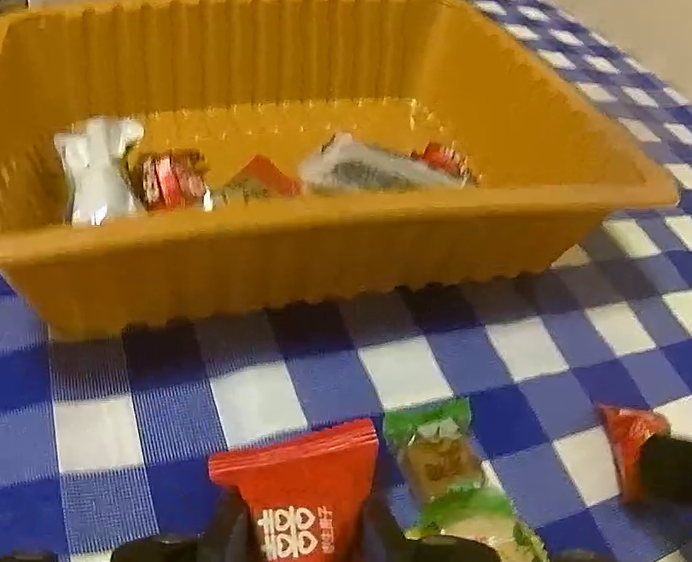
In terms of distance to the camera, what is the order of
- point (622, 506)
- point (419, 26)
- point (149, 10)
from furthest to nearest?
point (419, 26) → point (149, 10) → point (622, 506)

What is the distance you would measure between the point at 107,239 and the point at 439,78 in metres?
0.26

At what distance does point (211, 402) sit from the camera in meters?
0.21

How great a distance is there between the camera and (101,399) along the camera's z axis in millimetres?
200

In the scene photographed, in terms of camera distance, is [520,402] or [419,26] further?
[419,26]

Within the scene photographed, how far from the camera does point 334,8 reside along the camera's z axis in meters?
0.34

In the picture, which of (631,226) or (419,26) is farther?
(419,26)

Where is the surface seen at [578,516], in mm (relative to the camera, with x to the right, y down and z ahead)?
(79, 77, 194)

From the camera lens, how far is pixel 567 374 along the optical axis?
241 millimetres

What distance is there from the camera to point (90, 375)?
0.677 feet

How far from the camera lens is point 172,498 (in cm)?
17.9

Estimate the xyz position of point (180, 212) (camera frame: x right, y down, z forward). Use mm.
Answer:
(-46, -20, 172)

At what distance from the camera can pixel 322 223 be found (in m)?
0.18

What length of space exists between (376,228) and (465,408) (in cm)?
6.6

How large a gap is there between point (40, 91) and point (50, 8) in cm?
4.6

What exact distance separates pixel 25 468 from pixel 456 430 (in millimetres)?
137

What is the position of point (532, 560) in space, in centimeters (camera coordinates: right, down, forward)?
(5.6, 8.1, 16.9)

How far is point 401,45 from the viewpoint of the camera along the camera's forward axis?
0.36 meters

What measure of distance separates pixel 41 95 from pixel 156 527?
0.24 m

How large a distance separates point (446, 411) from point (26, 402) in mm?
141

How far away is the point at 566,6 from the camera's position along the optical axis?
636 millimetres

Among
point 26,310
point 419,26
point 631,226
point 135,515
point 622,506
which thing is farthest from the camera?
point 419,26
